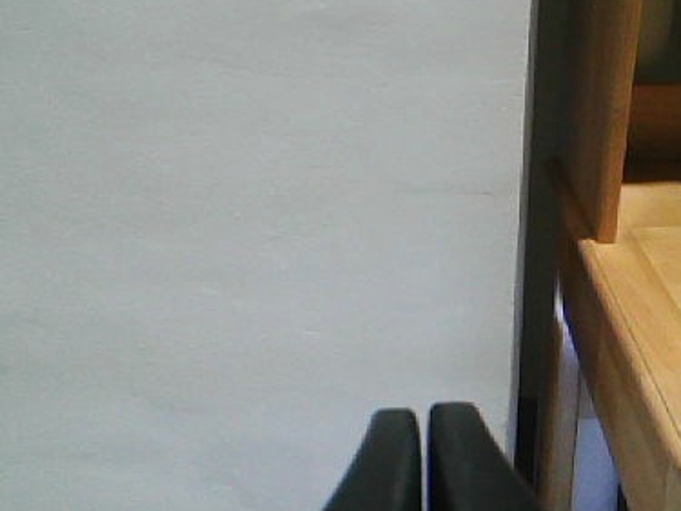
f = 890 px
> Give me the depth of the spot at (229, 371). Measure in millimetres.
821 mm
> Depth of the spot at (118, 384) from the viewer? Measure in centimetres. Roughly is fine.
84 cm
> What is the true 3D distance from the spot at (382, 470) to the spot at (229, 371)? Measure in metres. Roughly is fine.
0.74 m
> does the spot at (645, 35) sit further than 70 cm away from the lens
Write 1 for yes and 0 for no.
1
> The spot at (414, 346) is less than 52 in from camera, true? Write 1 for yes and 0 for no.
1
